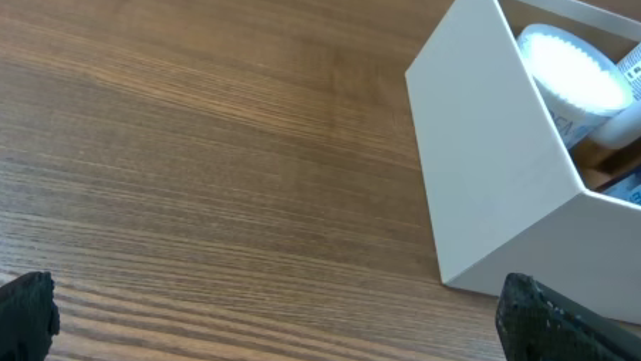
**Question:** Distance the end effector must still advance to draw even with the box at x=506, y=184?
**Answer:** Around 12.7 centimetres to go.

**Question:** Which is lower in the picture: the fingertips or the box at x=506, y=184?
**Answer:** The fingertips are lower in the picture.

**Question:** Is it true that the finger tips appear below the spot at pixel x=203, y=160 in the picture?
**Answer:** Yes.

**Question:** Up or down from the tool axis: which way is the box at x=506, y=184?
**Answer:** In the gripper's frame, pointing straight at the box at x=506, y=184 requires the gripper to move down.

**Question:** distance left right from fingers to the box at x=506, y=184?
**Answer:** For the box at x=506, y=184: 11.5 centimetres to the right.

